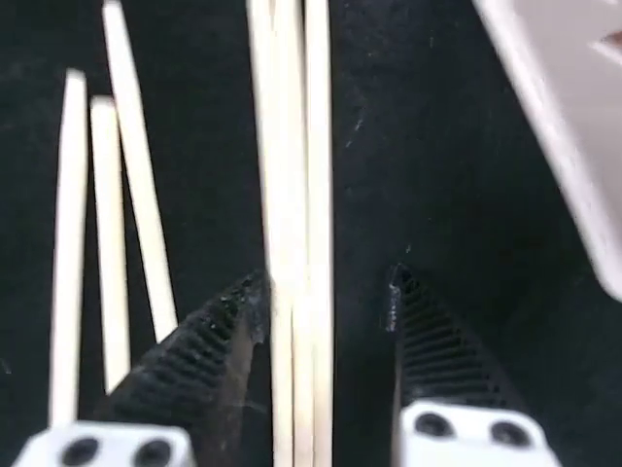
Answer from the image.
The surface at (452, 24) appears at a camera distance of 12.1 cm.
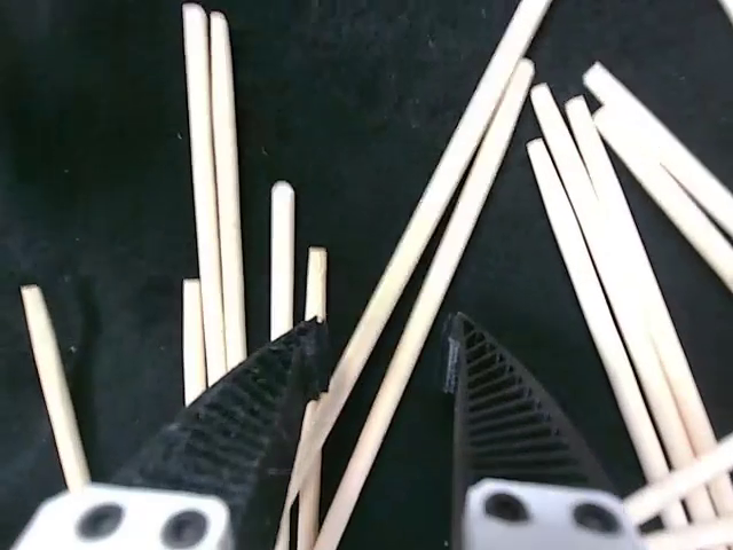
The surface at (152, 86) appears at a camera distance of 14.5 cm.
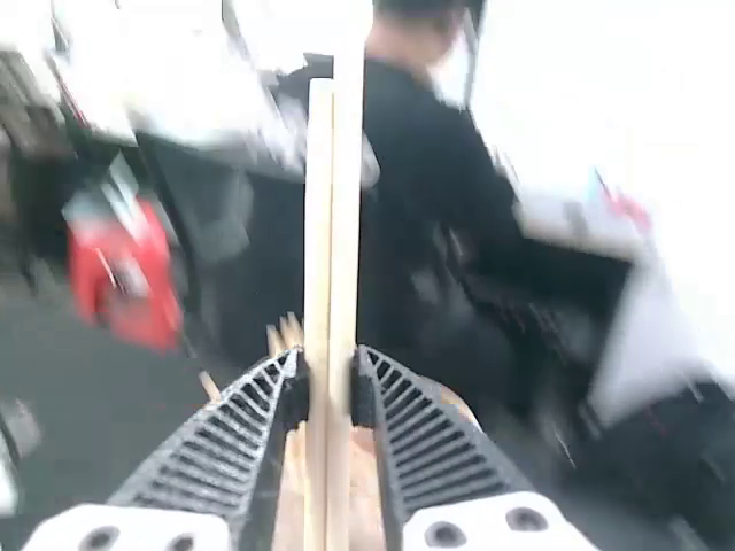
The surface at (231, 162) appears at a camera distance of 77.2 cm.
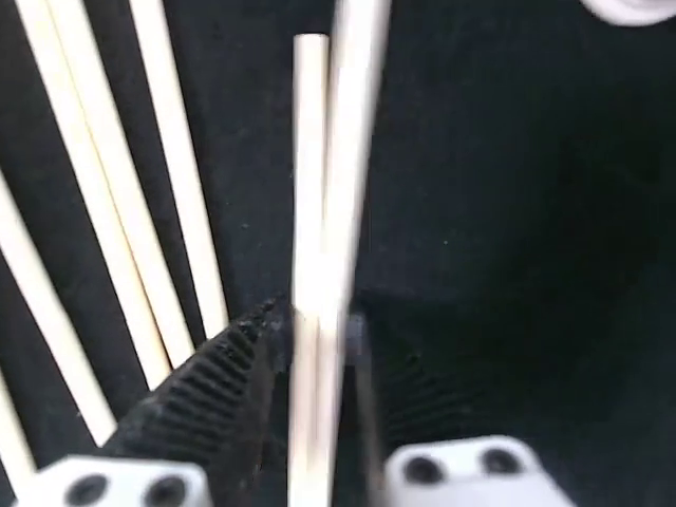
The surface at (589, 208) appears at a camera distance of 11.9 cm.
